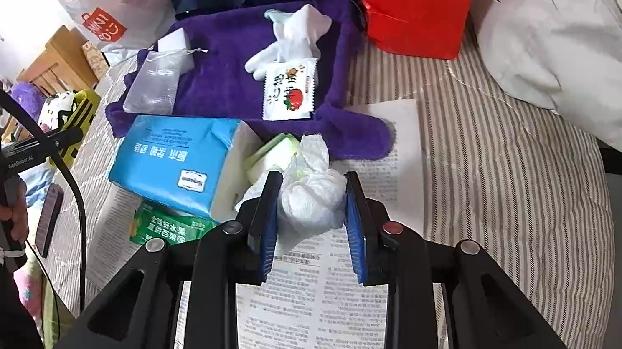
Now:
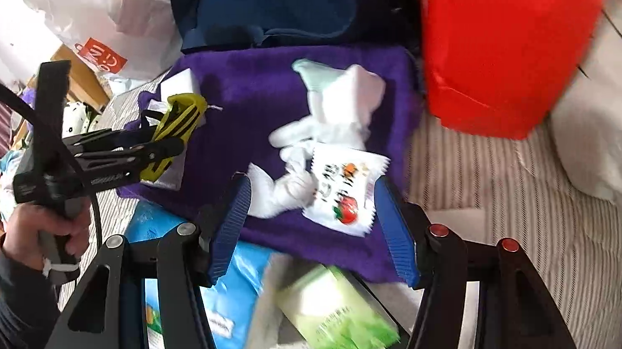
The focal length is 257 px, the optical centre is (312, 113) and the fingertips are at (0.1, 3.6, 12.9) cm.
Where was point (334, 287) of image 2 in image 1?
[289, 147]
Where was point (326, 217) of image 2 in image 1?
[279, 111]
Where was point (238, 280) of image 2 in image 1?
[212, 140]
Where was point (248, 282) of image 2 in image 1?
[220, 140]
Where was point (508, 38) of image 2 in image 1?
out of view
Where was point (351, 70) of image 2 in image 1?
[303, 8]
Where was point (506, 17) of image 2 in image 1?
out of view
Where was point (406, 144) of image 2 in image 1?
[348, 59]
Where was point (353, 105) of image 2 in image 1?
[304, 28]
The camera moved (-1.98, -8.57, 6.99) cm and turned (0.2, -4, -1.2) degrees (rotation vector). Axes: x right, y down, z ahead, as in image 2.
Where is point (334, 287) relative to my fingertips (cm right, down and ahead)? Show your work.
Match in image 1: (289, 147)
Lens distortion: too large to triangulate
Depth: about 14.1 cm
Right of the camera: about 1.5 cm
Down from the camera: about 11.5 cm
Offset = (right, down, depth) - fingertips = (1.5, 11.5, 14.1) - (0.1, 3.6, 12.9) = (1.4, 7.9, 1.2) cm
Would the fingertips close on that exact spot? no
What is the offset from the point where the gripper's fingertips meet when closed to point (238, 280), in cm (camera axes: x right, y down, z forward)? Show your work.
Match in image 1: (212, 140)
Lens distortion: too large to triangulate
Depth: about 13.5 cm
Right of the camera: about -4.8 cm
Down from the camera: about 10.8 cm
Offset = (right, down, depth) - fingertips = (-4.8, 10.8, 13.5) - (0.1, 3.6, 12.9) = (-4.9, 7.2, 0.6) cm
Would the fingertips close on that exact spot? no
